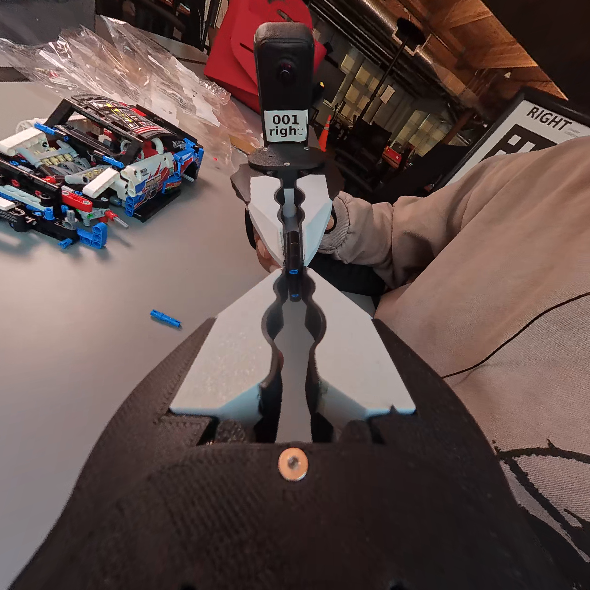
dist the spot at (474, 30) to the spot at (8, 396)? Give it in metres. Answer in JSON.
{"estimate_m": 6.99}
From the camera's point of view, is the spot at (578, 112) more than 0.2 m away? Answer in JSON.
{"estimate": true}
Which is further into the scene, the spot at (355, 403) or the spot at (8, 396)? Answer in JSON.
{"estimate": "spot at (8, 396)"}
